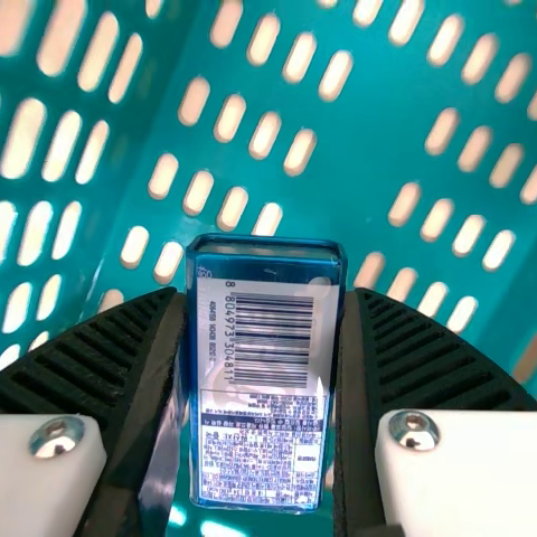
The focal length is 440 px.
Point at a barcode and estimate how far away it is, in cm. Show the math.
Location: (273, 324)
Opposite edges: (232, 338), (310, 342)
Size in the image = √((310 - 232)² + (342 - 338)²) = 78 px
Physical size ≈ 2.0 cm
Depth = focal length · physical size / size in the image = 440 · 2.0 / 78 = 11.3 cm
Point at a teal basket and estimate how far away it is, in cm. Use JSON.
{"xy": [454, 139], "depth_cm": 20.5}
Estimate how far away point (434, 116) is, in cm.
20.3
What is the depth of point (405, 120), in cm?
20.3
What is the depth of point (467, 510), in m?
0.055
